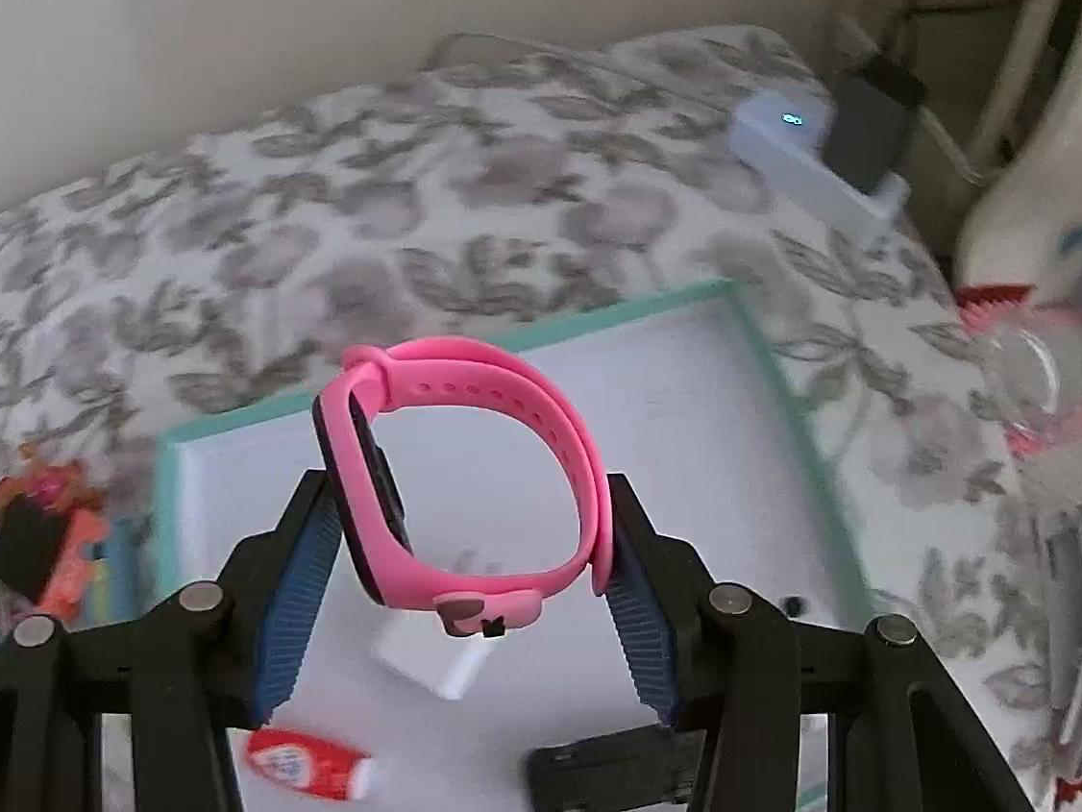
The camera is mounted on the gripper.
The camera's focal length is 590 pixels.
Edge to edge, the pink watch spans 48 mm.
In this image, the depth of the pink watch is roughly 117 mm.
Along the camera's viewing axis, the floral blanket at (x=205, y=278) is 357 mm out.
